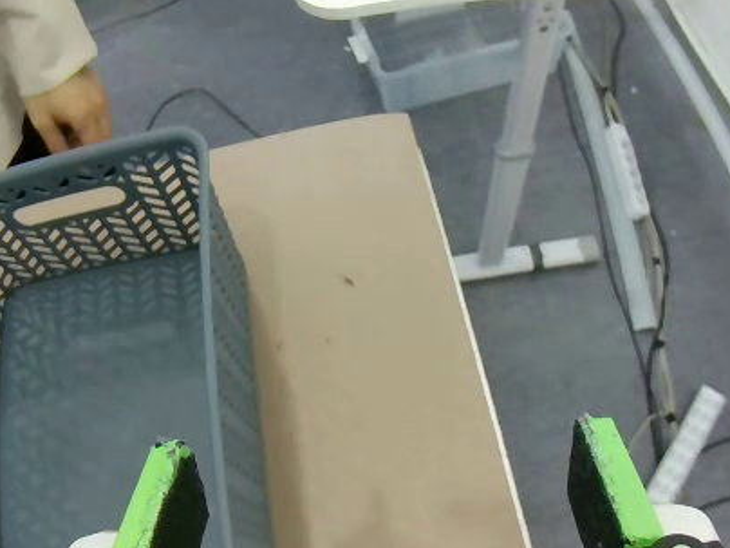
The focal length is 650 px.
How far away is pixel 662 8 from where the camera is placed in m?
1.751

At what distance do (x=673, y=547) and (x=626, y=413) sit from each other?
4.377 feet

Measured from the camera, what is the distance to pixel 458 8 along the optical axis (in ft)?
5.807

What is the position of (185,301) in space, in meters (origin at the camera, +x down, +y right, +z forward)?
(0.019, -0.128, 0.460)

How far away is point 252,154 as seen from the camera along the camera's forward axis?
51.5cm

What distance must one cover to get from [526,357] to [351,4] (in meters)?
0.962

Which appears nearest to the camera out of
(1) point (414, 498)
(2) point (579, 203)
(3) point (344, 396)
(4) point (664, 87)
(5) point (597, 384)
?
(1) point (414, 498)

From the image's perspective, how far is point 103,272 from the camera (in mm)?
476

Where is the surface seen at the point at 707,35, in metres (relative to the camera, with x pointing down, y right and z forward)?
(-0.670, 0.933, 1.571)

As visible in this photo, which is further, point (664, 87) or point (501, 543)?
point (664, 87)

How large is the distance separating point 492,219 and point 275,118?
0.721 m

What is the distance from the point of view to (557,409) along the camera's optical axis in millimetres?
1315

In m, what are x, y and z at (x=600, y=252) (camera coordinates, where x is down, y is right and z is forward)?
(-0.052, 0.538, 1.447)

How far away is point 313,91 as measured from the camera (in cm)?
172.1

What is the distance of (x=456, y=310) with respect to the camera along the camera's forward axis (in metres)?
0.442

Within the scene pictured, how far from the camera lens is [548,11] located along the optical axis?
74.9 centimetres

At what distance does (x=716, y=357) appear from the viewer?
52.01 inches

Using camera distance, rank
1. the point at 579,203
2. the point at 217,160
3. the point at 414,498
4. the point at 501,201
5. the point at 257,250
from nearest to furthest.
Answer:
1. the point at 414,498
2. the point at 257,250
3. the point at 217,160
4. the point at 501,201
5. the point at 579,203

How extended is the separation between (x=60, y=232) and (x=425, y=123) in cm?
132.0

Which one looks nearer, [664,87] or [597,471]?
[597,471]

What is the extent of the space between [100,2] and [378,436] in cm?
206.3

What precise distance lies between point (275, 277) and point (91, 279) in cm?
14.6
